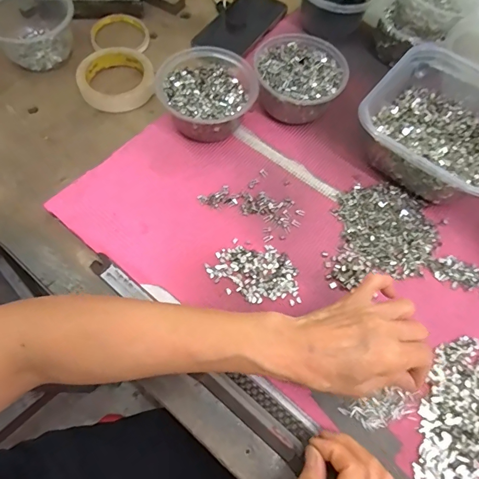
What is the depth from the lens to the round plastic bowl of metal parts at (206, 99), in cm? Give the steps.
Edges: (155, 94), (258, 94)
Actual span parallel to the image plane ≈ 12.7 cm
Span in the image = 258 − 155 = 103 px
Focal length ≈ 390 px
Distance = focal length × actual span / span in the image = 390 × 12.7 / 103 = 48.1 cm
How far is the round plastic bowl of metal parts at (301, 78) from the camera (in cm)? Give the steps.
Edges: (253, 67), (349, 68)
Actual span parallel to the image plane ≈ 12.1 cm
Span in the image = √((349 − 253)² + (68 − 67)²) = 96 px
Distance = focal length × actual span / span in the image = 390 × 12.1 / 96 = 49.2 cm
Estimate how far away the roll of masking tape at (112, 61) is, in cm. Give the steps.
Edges: (75, 80), (154, 80)
Actual span parallel to the image plane ≈ 10.5 cm
Span in the image = 154 − 75 = 79 px
Distance = focal length × actual span / span in the image = 390 × 10.5 / 79 = 51.8 cm
